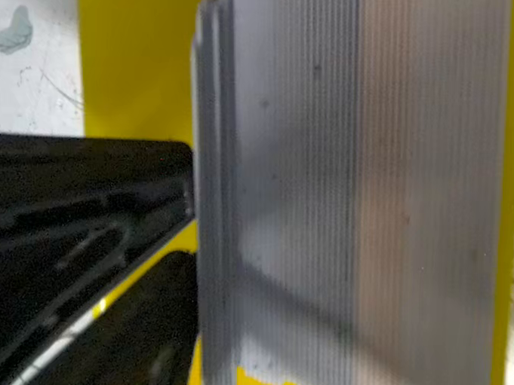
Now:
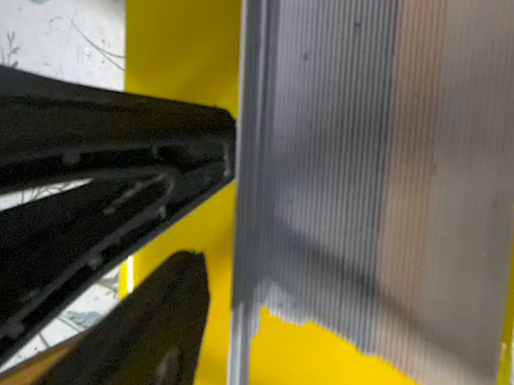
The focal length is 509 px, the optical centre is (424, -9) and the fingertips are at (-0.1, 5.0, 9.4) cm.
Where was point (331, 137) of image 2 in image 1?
[297, 188]
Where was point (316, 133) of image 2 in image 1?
[281, 185]
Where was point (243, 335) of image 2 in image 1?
out of view
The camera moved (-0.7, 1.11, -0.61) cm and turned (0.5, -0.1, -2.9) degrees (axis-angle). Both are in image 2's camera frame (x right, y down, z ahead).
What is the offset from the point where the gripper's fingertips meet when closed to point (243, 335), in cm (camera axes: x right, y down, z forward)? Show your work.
Same point in image 1: out of view, so can't triangulate
Depth ≈ 10.1 cm
Right of the camera ≈ -3.6 cm
Down from the camera ≈ 6.4 cm
Offset = (right, down, depth) - fingertips = (-3.6, 6.4, 10.1) - (-0.1, 5.0, 9.4) = (-3.5, 1.4, 0.7) cm
Would the fingertips close on that exact spot? maybe
